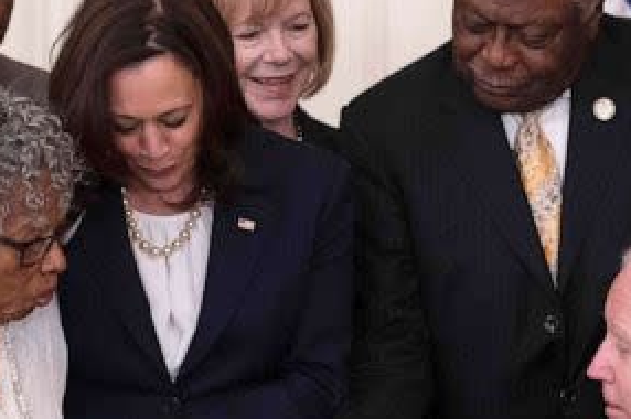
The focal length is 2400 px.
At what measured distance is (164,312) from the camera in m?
4.28

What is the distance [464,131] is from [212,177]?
646 mm

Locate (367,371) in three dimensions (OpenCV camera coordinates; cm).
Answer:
(10, 30, 449)

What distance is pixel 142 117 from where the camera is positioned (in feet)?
13.5

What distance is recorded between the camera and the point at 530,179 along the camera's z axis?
4680 mm

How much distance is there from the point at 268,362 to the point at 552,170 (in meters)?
0.74

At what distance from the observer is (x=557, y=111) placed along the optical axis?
4.72 m

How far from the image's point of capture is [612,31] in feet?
15.7

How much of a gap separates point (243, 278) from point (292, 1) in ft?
3.44

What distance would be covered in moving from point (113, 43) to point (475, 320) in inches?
38.0

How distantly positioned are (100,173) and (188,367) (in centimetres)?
38

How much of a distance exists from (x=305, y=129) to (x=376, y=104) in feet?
1.36

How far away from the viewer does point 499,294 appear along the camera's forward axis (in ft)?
15.1

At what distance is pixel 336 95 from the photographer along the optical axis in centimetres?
675

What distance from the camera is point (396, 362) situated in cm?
451

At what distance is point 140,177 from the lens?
13.9ft

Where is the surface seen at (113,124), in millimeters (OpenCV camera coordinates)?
(-349, -147, 4143)

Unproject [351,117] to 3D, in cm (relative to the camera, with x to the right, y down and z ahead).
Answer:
(7, -18, 482)
